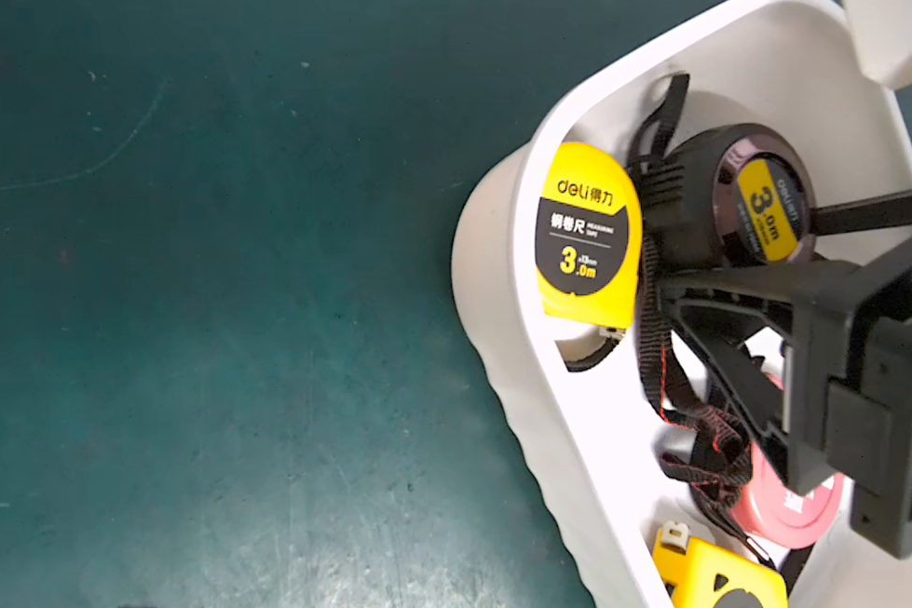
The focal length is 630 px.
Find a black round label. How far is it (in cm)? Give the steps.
Location: (581, 238)
Opposite edges: (575, 295), (585, 208)
Span in the image = √((585 − 575)² + (295 − 208)²) = 88 px
Actual span ≈ 2.6 cm
Depth = focal length × actual span ÷ span in the image = 630 × 2.6 ÷ 88 = 18.6 cm
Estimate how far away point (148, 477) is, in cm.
17.3
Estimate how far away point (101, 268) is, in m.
0.17
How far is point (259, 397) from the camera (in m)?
0.18
